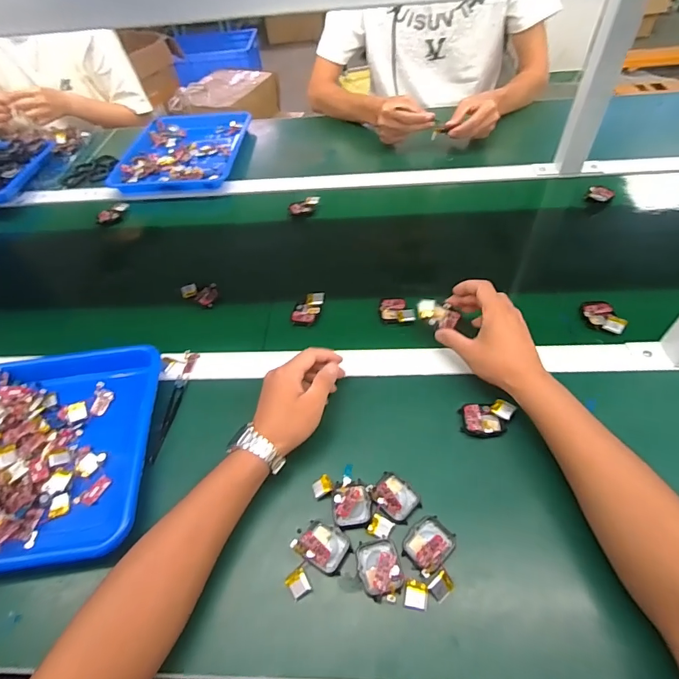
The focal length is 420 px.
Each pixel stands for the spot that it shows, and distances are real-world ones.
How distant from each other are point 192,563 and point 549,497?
33.6cm

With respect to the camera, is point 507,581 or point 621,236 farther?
point 621,236

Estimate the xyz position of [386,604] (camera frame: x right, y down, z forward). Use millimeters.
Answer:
(42, 233, 368)

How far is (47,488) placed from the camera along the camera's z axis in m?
0.440

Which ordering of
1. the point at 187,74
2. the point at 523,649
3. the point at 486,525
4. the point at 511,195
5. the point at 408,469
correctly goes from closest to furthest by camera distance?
the point at 523,649 → the point at 486,525 → the point at 408,469 → the point at 511,195 → the point at 187,74

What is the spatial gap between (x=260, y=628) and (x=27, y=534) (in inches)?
10.01

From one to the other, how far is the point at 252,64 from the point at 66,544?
107.17 inches

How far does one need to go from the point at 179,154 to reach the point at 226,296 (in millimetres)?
897

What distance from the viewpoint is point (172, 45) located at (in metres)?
2.227

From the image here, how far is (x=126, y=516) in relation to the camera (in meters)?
0.406

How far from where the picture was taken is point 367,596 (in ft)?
1.226

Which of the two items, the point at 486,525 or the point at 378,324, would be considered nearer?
the point at 486,525

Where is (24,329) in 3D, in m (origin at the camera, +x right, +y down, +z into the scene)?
(-1.202, -0.040, 1.596)

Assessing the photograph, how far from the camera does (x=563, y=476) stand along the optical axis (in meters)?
0.404

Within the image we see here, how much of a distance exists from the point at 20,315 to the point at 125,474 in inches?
60.08

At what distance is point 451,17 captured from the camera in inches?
35.07

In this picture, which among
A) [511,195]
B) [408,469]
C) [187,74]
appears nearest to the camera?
[408,469]

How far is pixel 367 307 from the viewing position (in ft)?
1.919

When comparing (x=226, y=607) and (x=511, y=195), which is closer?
(x=226, y=607)

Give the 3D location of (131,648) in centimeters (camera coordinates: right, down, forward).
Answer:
(-15.7, 23.2, 31.4)

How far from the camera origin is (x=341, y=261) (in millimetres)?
1554

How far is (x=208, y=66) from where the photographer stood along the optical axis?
2351 millimetres

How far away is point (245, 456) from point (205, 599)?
4.95 inches
